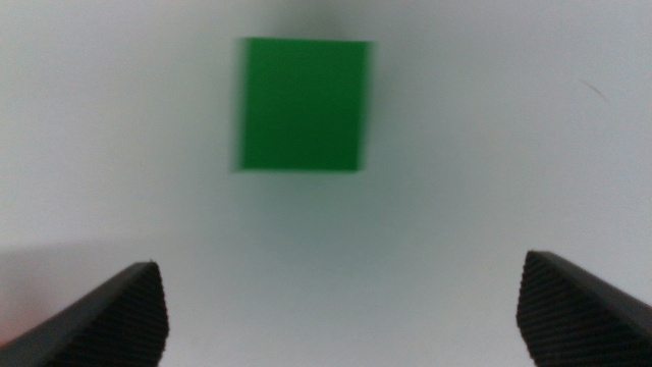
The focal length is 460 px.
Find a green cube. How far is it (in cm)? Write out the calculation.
Location: (304, 92)
Edge pixels: (301, 169), (306, 39)
Apparent span = √((306 - 301)² + (169 - 39)²) = 130 px
True span ≈ 4.7 cm
Distance = focal length × true span / apparent span = 460 × 4.7 / 130 = 16.6 cm
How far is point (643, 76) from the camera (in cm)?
22.1
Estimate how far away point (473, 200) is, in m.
0.231
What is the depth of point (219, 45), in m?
0.215
